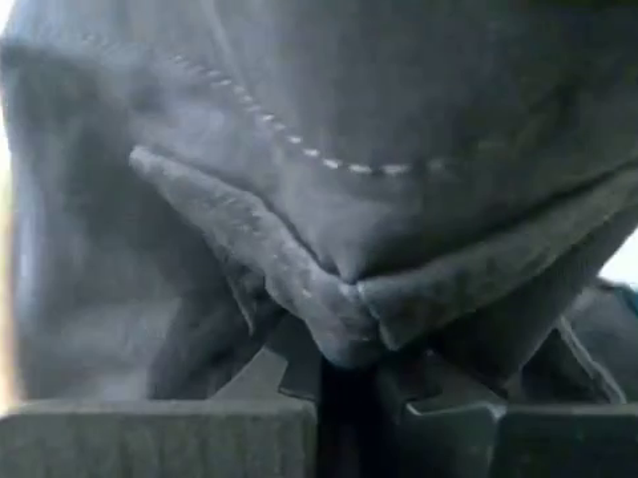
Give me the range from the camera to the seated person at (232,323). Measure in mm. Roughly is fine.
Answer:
I can't see the seated person here.
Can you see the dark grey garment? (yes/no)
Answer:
yes
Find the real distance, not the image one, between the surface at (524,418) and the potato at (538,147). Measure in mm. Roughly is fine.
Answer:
There isn't a potato in this view.
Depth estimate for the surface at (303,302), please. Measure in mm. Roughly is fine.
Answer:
75 millimetres, roughly.
